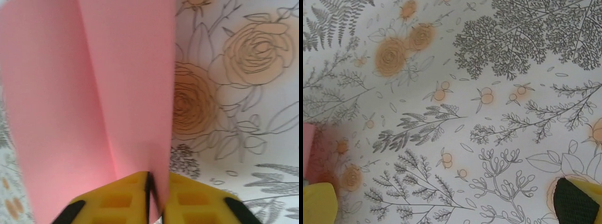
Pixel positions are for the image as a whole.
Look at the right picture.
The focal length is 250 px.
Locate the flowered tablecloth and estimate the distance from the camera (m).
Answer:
[511,54], 0.217 m

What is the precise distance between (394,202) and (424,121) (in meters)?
0.087

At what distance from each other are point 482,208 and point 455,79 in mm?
117

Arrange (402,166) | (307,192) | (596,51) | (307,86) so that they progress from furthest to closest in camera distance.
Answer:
(307,86) → (402,166) → (596,51) → (307,192)

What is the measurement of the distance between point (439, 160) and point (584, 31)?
0.166 m

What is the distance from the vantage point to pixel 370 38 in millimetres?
285

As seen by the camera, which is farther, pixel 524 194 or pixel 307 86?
pixel 307 86

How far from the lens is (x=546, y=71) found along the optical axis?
0.670 ft

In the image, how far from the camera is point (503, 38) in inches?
8.70

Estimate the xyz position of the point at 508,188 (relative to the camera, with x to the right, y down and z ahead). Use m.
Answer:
(0.046, 0.063, 0.208)

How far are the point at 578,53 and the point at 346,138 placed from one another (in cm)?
25.3

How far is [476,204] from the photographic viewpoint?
0.714 ft

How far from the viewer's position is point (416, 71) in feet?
0.836

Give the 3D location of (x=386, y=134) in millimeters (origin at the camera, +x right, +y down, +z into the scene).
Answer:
(-70, 24, 262)

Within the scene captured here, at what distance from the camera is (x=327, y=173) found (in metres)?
0.292

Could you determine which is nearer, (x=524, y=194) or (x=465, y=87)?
(x=524, y=194)

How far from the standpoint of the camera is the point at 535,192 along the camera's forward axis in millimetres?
200

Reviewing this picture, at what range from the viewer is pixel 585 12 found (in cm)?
19.6
